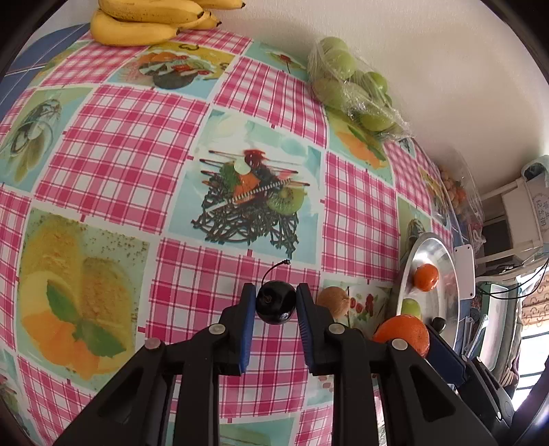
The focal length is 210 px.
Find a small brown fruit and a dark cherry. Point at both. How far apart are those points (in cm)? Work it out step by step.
Small brown fruit: pixel (333, 301), depth ≈ 14.5 cm
Dark cherry: pixel (276, 306), depth ≈ 12.2 cm
Offset in the image plane ≈ 4.3 cm
Depth offset = 14.5 − 12.2 = 2.3 cm
Straight-line distance = √(offset in the image plane² + depth offset²) = √(4.3² + 2.3²) = 4.9 cm
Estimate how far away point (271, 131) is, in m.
0.18
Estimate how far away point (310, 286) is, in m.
0.16
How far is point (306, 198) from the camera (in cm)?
17.9
